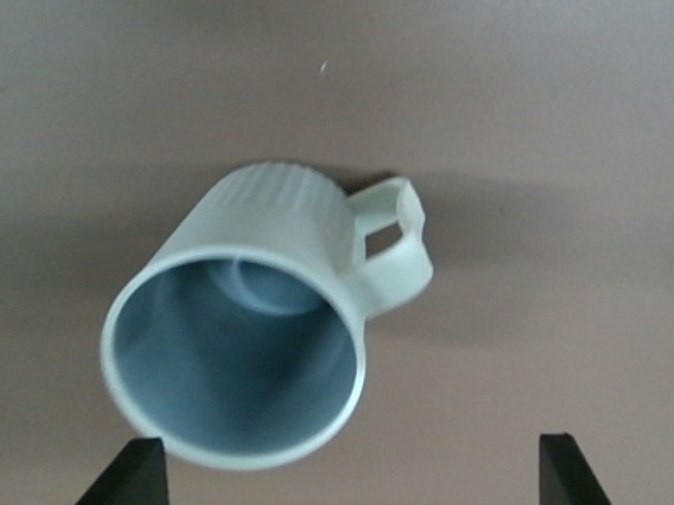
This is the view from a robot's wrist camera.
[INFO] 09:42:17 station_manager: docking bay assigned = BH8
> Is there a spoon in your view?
No, there's no spoon.
> In which lateral direction, left or right, does the cup seen at column 249, row 326 sit relative to the gripper?
left
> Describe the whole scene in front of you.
A pale, whitish mug is tipped over on a plain brownish-grey surface, with its open mouth facing the bottom of the picture and its handle pointing right. Its outside has ridges near the base, and soft shadows fall to either side of it. My two dark gripper fingers show at the bottom edge, and nothing else is on the surface.
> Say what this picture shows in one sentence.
A pale mug with a handle lies on its side on a plain brownish-grey surface, with the dark tips of a gripper at the bottom edge.
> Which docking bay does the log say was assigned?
The assigned docking bay is BH8.
